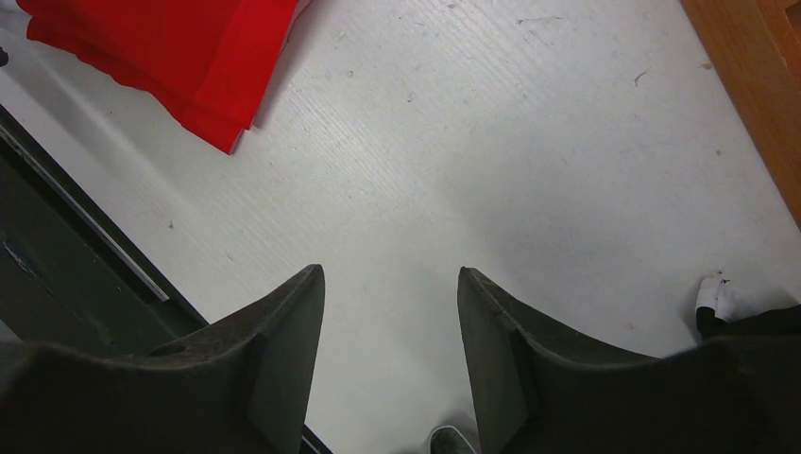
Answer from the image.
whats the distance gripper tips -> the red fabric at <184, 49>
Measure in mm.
200mm

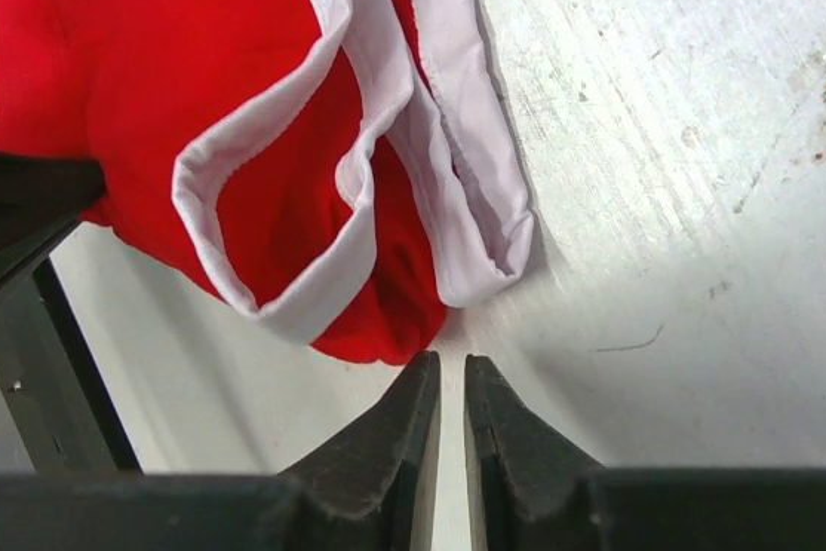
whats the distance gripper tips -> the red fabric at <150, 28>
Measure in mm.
147mm

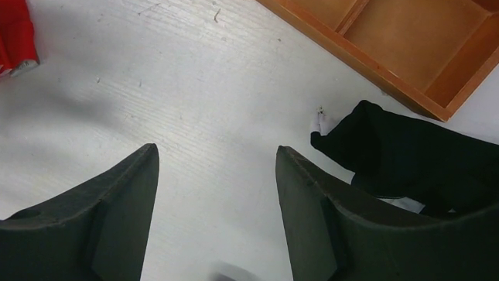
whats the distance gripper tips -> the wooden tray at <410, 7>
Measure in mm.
201mm

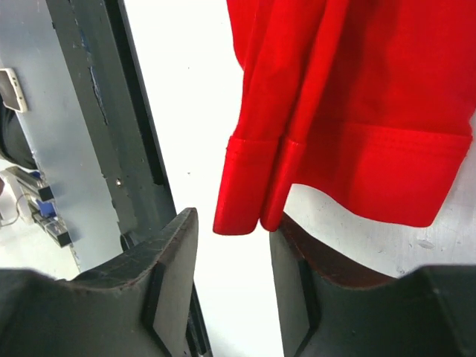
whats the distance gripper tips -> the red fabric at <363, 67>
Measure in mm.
83mm

